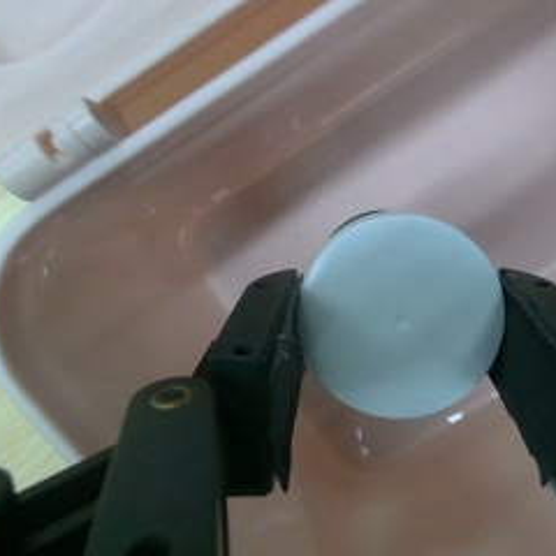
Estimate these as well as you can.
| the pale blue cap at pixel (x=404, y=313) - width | 4 cm. |
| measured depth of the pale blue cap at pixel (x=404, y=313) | 10 cm. |
